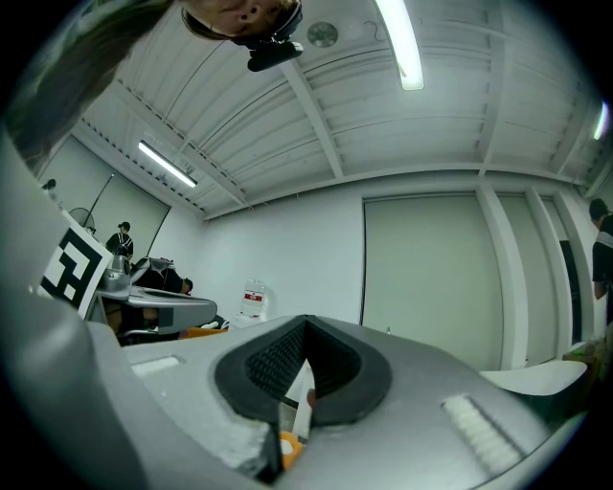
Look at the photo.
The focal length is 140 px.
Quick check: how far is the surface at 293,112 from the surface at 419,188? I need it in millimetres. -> Around 1698 mm.
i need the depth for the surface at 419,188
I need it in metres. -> Around 1.456 m.
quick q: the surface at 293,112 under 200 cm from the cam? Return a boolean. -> True
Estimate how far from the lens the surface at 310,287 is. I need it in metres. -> Around 1.516 m.
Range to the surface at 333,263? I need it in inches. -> Around 60.2 in.
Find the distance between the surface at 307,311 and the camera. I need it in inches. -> Around 55.6 in.
